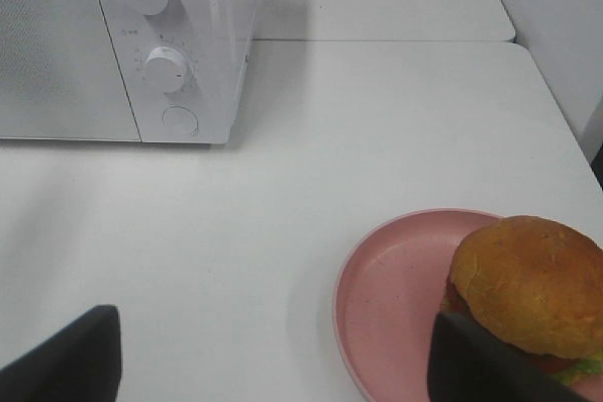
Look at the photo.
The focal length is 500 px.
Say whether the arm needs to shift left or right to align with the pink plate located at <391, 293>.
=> right
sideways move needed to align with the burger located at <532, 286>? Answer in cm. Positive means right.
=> +14.1
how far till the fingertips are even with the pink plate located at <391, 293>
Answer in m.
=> 0.247
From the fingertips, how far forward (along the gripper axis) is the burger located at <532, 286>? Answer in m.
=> 0.142
